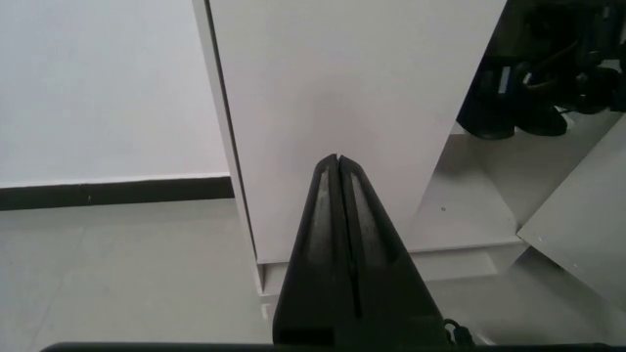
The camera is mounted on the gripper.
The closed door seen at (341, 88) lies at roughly 28 centimeters from the camera.
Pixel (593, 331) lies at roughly 56 centimeters from the camera.
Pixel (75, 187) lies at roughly 64 centimeters from the camera.
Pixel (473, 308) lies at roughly 58 centimeters from the camera.
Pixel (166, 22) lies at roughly 46 centimeters from the camera.
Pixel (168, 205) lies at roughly 69 centimeters from the camera.
